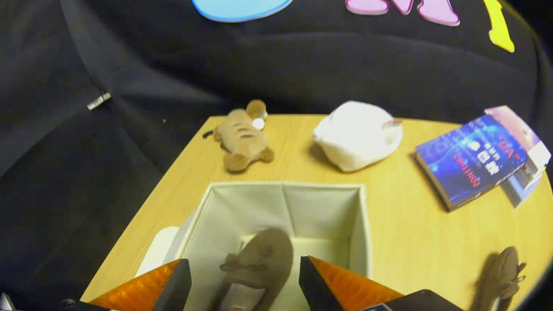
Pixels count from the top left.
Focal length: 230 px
Query: How far is the small brown plush toy located at (242, 136) beyond the light wooden table located at (421, 238) as seen from the camera (centimeters)? Tell me briefly.
Result: 21.2 centimetres, approximately.
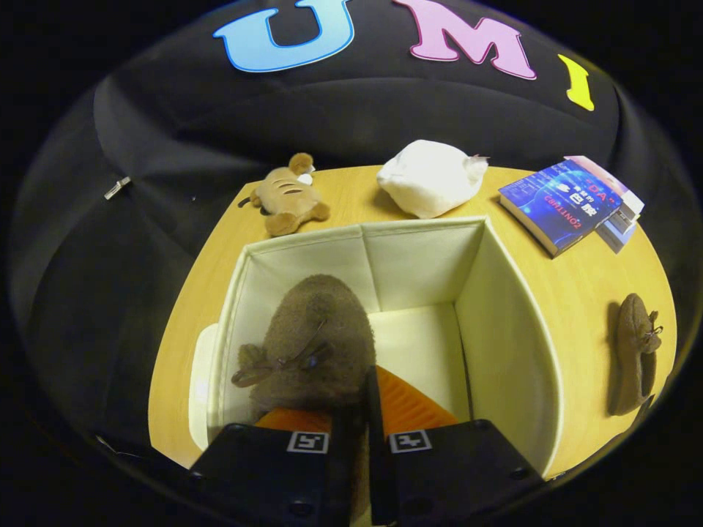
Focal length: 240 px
Query: How far is the spot at (269, 121) beyond the white stuffed toy located at (430, 178) as seen from the camera (centimeters)? Tell me briefly.
Result: 16.8 centimetres, approximately.
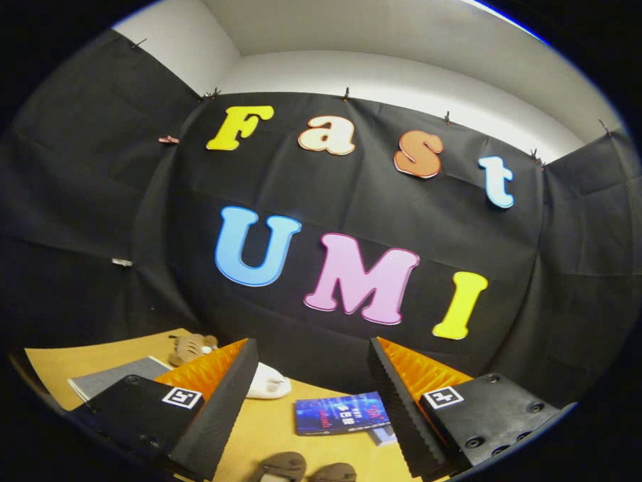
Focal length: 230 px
Query: How far is the brown plush toy located at (192, 349) beyond the blue book located at (340, 413) as seen from the camera (centimeters)? Tell me briefly.
Result: 16.2 centimetres, approximately.
